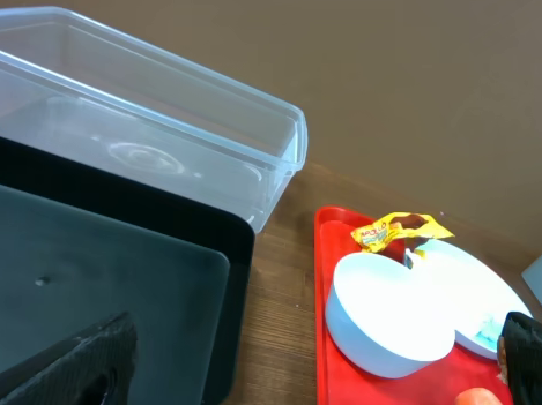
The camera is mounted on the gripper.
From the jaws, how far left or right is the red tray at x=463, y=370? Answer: 0.138 m to the right, approximately.
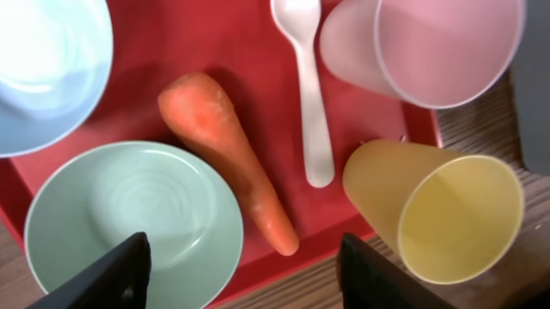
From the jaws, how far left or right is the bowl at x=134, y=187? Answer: 0.076 m to the left, approximately.
